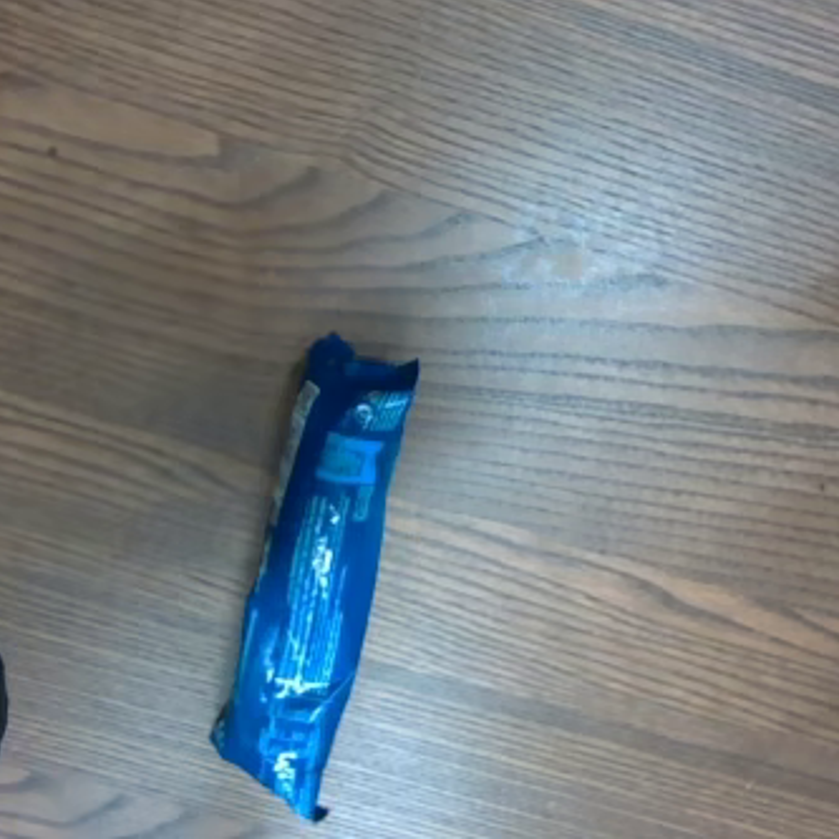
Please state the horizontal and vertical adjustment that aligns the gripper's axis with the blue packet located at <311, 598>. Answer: Move 42 millimetres left and 135 millimetres down.
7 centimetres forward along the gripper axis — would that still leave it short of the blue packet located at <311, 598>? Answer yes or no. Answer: yes
